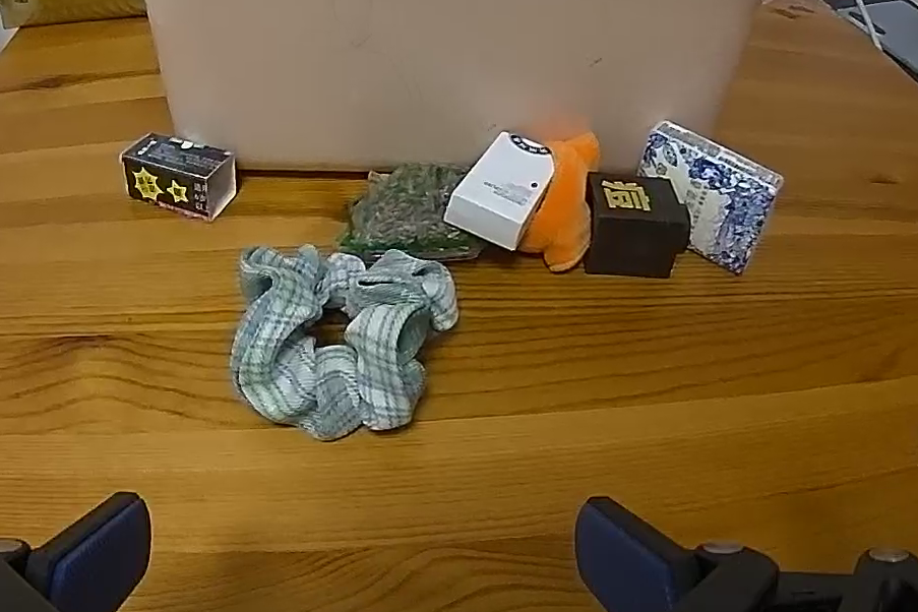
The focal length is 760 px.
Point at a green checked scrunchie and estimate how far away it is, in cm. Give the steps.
Location: (338, 347)
Endpoints: (233, 338), (423, 349)
Apparent size = sqrt((423 - 233)^2 + (349 - 338)^2) = 190 px
Actual size ≈ 6.1 cm
Distance from the camera = focal length * actual size / apparent size = 760 * 6.1 / 190 = 24.4 cm
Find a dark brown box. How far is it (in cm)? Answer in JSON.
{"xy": [634, 223], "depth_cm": 28.8}
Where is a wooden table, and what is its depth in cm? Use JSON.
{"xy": [567, 432], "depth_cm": 25.2}
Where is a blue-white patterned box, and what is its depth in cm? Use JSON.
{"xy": [710, 193], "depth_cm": 29.8}
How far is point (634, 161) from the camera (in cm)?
33.6
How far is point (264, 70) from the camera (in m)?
0.303
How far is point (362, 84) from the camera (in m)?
0.306
